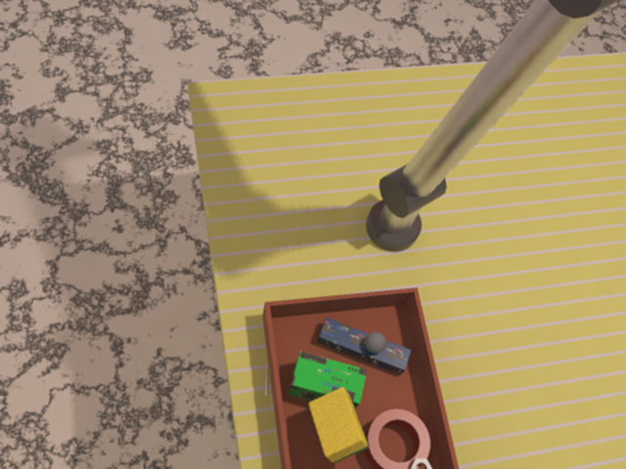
How far off is the ball seen at <376, 342> from whoever took this picture? Use metres. No need to be exact. Digits only. 1.3
How far off is the sponge seen at <337, 425> from whoever took this picture? Use metres. No need to be exact. Digits only. 1.2
In this picture, how far from the camera is the point at <510, 191>? Use metres. No need to be exact. Digits only. 1.6
Find the depth of the box seen at <358, 349>. Use metres. No need to be exact. Digits only. 1.3
